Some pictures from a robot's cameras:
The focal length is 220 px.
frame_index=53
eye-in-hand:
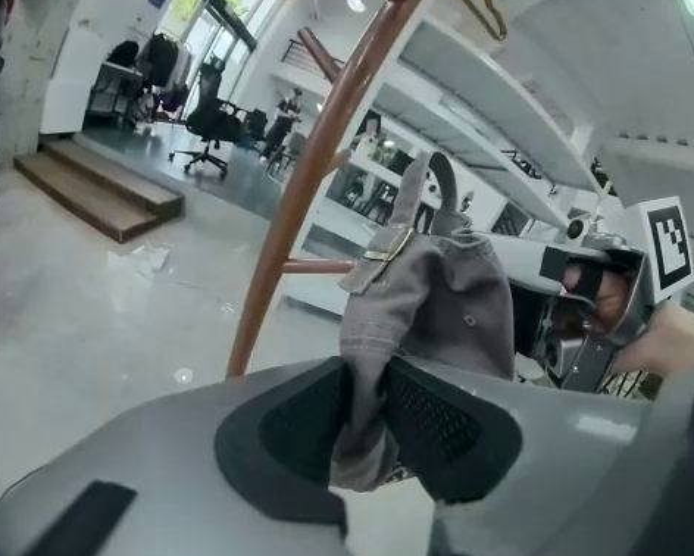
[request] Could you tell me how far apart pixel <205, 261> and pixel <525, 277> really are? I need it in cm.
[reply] about 167.7 centimetres
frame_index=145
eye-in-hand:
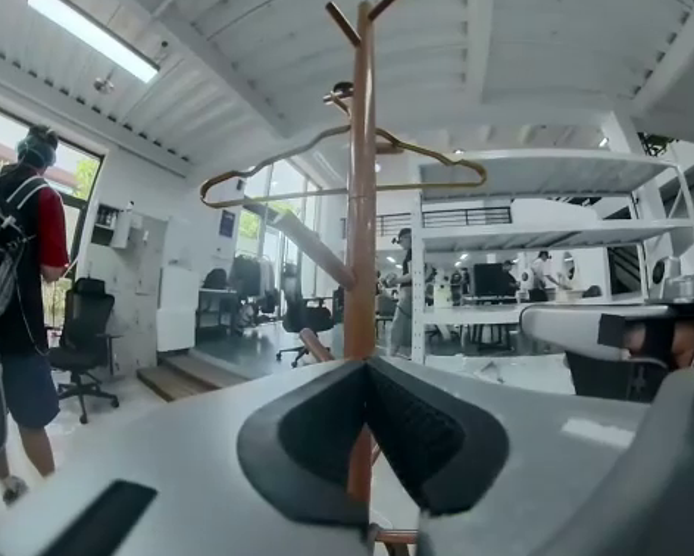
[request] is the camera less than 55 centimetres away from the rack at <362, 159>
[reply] yep
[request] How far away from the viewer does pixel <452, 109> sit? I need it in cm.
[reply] about 149.8 centimetres
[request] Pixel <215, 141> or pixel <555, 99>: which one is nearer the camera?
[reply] pixel <555, 99>
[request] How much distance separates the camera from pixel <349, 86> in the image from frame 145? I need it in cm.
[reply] about 25.4 centimetres
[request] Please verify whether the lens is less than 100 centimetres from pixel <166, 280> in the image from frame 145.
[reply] nope
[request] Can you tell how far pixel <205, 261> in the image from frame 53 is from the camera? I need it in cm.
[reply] about 139.5 centimetres
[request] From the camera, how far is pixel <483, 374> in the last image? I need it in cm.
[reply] about 107.0 centimetres
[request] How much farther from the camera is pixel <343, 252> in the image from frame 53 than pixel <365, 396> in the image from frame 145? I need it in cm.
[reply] 185.9 centimetres
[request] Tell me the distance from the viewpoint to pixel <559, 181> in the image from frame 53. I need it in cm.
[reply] about 143.5 centimetres
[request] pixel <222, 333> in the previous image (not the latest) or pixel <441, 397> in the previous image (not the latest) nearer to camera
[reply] pixel <441, 397> in the previous image (not the latest)
